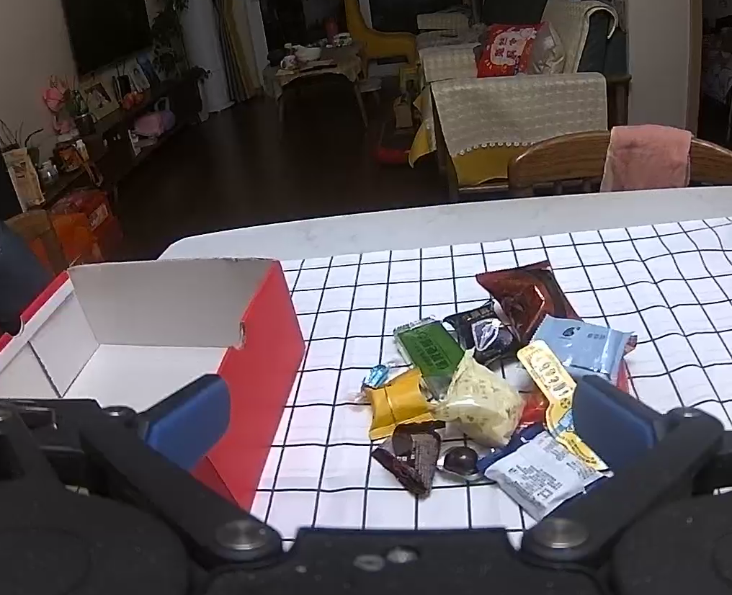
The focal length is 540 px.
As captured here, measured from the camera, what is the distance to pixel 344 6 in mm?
4342

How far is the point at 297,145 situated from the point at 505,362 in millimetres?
3122

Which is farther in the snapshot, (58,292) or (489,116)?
(489,116)

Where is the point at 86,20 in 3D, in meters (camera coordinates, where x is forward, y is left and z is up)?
(2.987, 1.979, 1.851)

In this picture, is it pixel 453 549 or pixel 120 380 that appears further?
pixel 120 380

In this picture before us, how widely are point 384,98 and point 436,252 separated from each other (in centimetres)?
354.8

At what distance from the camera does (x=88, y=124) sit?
2931 millimetres

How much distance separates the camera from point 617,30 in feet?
5.963

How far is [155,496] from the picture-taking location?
0.215ft

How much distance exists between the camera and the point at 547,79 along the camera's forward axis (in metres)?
1.892

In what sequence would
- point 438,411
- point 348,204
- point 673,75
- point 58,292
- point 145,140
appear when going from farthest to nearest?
point 145,140, point 348,204, point 673,75, point 58,292, point 438,411

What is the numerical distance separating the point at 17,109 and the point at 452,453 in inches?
123.63

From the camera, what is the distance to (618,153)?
0.836 meters

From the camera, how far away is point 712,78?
2.744m

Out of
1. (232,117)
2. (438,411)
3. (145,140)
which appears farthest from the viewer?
(232,117)

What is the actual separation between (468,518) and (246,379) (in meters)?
0.197

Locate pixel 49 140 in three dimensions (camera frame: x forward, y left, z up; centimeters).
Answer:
(275.6, 194.3, 90.6)

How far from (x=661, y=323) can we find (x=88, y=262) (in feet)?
7.316

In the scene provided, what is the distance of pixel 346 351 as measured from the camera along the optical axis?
0.535 meters

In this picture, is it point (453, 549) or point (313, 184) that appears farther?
point (313, 184)

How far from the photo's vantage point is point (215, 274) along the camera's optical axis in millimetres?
513

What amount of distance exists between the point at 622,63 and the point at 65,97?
10.197 feet

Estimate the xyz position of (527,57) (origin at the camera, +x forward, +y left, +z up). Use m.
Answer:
(2.240, -0.740, 1.107)
